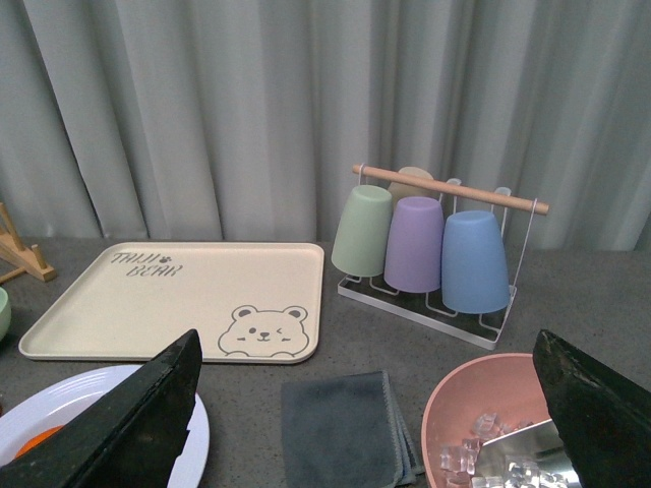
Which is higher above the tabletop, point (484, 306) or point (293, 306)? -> point (484, 306)
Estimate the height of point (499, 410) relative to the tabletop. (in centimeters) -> 4.4 cm
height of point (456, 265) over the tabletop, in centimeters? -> 11.4 cm
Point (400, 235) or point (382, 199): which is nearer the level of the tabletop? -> point (400, 235)
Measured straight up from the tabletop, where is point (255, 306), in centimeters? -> 0.0 cm
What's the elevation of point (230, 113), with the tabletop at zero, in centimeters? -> 23.4 cm
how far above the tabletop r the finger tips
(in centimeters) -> 29.9 cm
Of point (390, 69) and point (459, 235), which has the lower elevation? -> point (459, 235)
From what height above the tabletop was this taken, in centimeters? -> 37.0 cm
